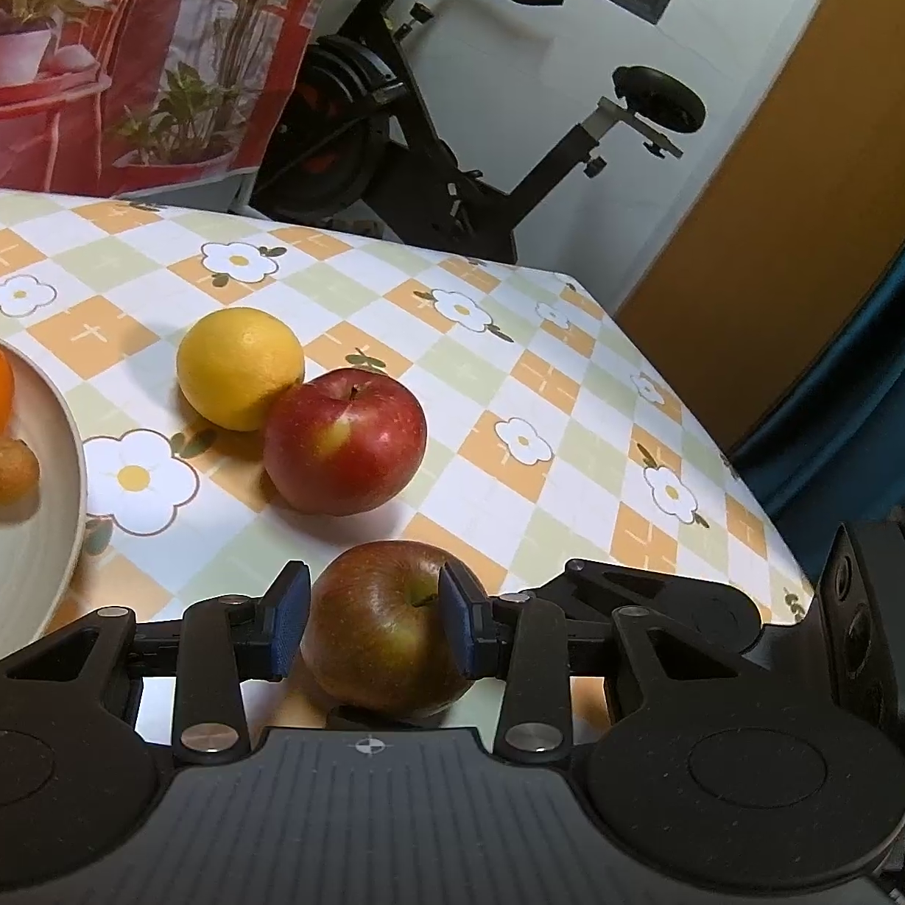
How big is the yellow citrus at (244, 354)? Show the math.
Physical span: about 5.5 cm
Endpoints: (197, 412), (275, 318)
Span in pixels = sqrt((275 - 197)^2 + (412 - 318)^2) = 122 px
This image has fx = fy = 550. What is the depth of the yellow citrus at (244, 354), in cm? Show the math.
Depth = focal length * physical span / span in pixels = 550 * 5.5 / 122 = 24.8 cm
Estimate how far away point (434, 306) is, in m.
0.419
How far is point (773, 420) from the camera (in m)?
0.737
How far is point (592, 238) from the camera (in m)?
1.289
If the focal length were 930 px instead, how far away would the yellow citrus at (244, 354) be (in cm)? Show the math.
Depth = focal length * physical span / span in pixels = 930 * 5.5 / 122 = 41.9 cm
